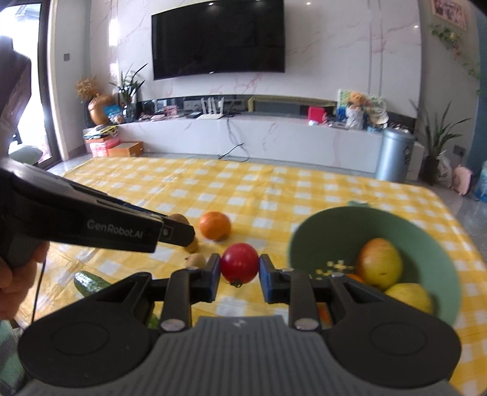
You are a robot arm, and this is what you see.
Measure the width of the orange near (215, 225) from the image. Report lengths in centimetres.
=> 4.9 centimetres
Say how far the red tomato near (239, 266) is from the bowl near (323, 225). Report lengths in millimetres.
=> 161 millimetres
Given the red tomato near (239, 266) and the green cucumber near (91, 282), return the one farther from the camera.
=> the green cucumber
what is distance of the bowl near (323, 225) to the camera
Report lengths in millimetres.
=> 260 millimetres
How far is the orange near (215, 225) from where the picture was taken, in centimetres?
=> 32.5 centimetres
